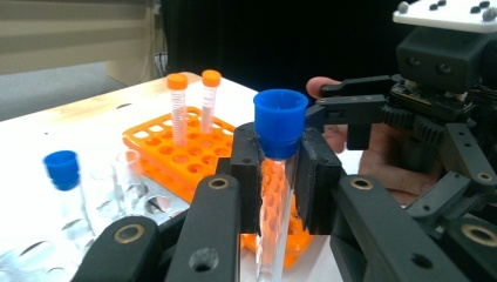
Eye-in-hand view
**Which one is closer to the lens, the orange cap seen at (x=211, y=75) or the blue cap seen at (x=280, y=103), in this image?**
The blue cap.

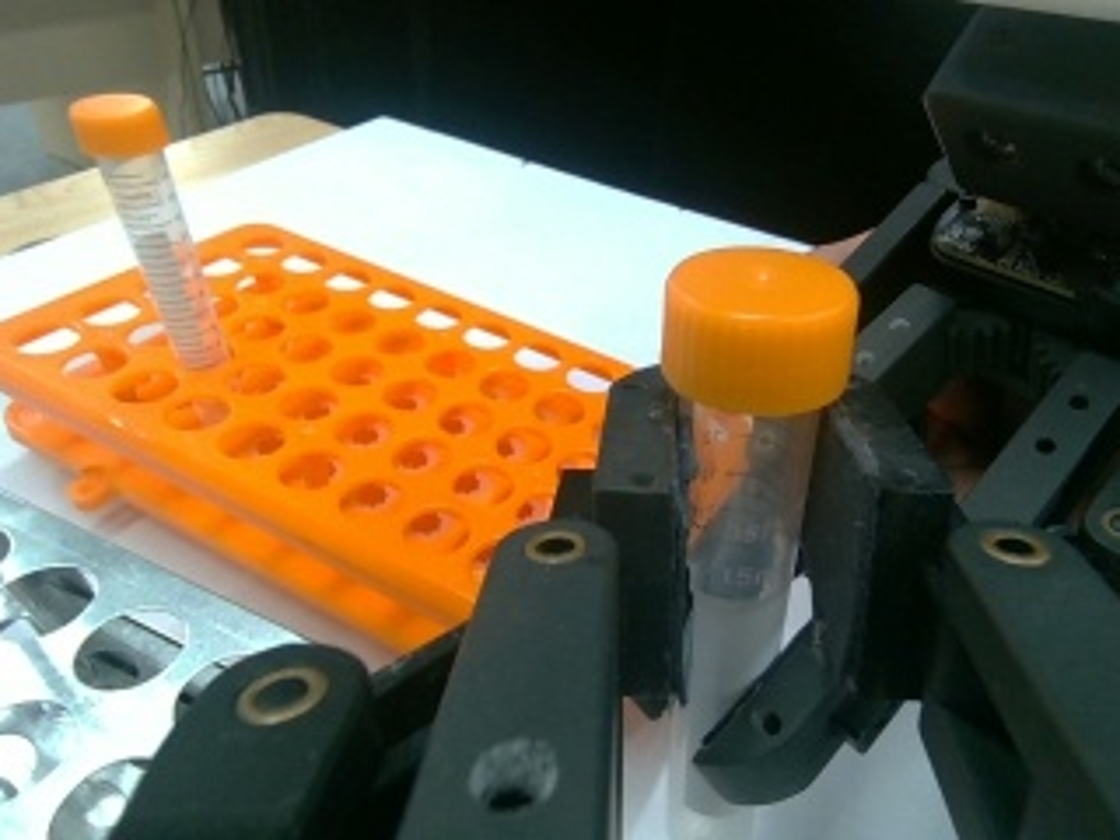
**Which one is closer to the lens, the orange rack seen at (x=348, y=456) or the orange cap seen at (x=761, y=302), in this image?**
The orange cap.

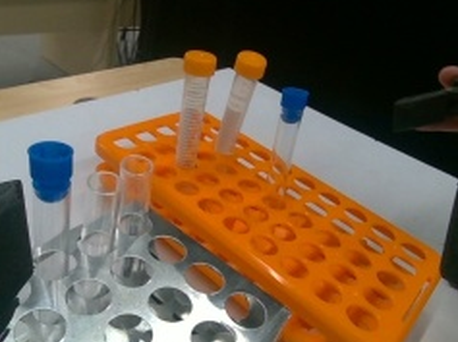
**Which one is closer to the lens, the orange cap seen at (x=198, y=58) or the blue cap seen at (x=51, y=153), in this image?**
The blue cap.

